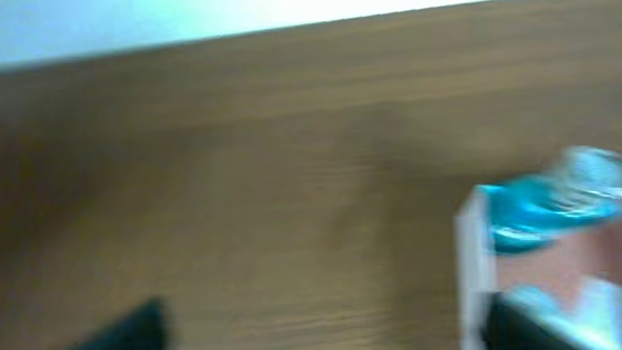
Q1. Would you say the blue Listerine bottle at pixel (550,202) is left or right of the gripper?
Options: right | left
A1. right

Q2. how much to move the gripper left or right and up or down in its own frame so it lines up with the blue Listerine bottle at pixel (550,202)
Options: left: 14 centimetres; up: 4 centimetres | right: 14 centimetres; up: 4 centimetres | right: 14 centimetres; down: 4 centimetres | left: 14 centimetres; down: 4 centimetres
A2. right: 14 centimetres; down: 4 centimetres

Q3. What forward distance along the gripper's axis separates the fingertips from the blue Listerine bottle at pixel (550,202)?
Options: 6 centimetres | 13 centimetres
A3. 13 centimetres

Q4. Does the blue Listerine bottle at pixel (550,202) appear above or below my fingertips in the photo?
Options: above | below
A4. above

